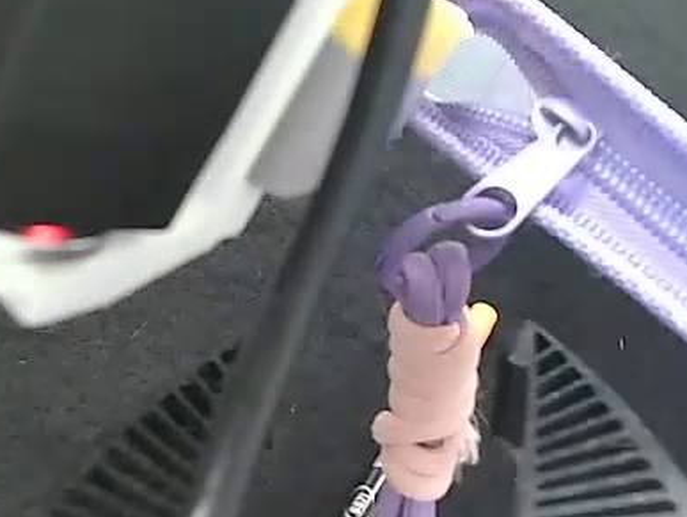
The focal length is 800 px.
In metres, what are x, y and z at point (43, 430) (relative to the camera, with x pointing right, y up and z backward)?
(-0.071, -0.041, -0.191)

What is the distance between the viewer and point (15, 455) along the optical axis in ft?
0.610

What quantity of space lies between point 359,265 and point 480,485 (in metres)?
0.077

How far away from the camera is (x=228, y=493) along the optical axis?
0.105m

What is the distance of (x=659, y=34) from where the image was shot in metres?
0.407

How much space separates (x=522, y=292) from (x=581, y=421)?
17.3 centimetres

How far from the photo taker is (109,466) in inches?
4.01

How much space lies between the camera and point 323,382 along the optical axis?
223 mm

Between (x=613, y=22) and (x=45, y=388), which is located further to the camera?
(x=613, y=22)

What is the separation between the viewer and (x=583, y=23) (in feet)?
1.276

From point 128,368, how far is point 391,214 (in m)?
0.107

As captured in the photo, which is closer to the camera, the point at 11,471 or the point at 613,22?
the point at 11,471

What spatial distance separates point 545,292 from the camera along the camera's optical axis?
0.898 ft

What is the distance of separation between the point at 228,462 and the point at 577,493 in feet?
0.149

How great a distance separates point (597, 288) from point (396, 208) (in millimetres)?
77

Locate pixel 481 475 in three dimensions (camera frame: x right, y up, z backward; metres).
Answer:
(0.040, -0.062, -0.228)

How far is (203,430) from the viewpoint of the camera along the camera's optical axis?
11.2 centimetres

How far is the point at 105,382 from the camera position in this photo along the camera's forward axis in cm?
20.2

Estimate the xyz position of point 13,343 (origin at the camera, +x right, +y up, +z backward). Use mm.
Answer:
(-82, -21, -202)
